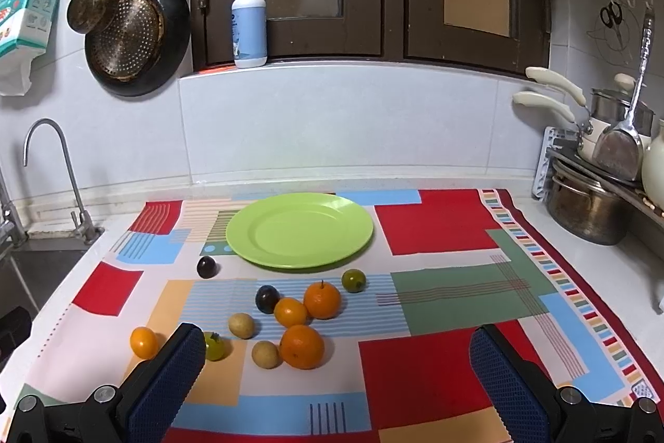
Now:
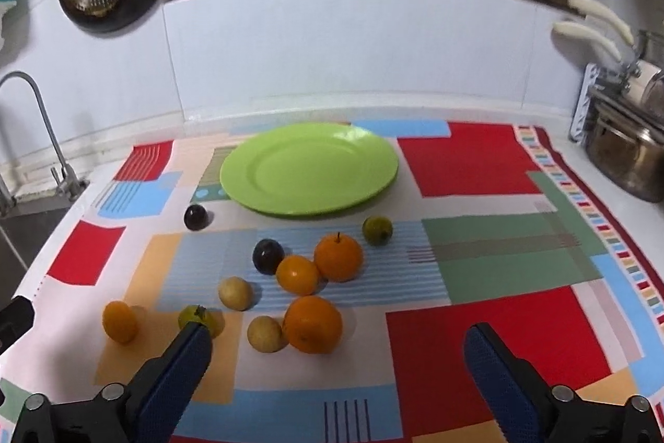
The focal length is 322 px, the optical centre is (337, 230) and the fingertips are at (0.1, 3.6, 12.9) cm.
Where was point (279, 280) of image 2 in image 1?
[276, 316]
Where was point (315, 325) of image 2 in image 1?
[305, 345]
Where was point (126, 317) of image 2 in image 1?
[151, 341]
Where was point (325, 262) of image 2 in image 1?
[312, 304]
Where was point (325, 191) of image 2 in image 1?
[312, 249]
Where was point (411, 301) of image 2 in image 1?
[379, 333]
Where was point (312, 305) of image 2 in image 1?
[302, 331]
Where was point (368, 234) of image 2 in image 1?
[346, 283]
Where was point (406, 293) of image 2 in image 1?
[375, 327]
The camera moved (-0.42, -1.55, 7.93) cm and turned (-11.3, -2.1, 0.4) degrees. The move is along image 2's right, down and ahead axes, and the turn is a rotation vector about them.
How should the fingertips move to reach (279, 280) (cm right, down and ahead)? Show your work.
Match in image 1: (276, 316)
Lens distortion: too large to triangulate
Estimated depth ≈ 25.0 cm
Right of the camera = (x − centre x) × depth / focal length = (279 − 337) × 25.0 / 322 = -4.5 cm
Down from the camera = (y − centre y) × depth / focal length = (280 − 230) × 25.0 / 322 = 3.9 cm
Offset = (right, down, depth) − fingertips = (-4.5, 3.9, 25.0) − (0.1, 3.6, 12.9) = (-4.6, 0.3, 12.1) cm
Between the fingers? no
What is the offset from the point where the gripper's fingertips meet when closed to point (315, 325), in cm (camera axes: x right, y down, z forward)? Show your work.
Match in image 1: (305, 345)
Lens distortion: too large to triangulate
Estimated depth ≈ 19.8 cm
Right of the camera ≈ -1.4 cm
Down from the camera ≈ 6.0 cm
Offset = (right, down, depth) − fingertips = (-1.4, 6.0, 19.8) − (0.1, 3.6, 12.9) = (-1.5, 2.4, 6.9) cm
Between the fingers? no
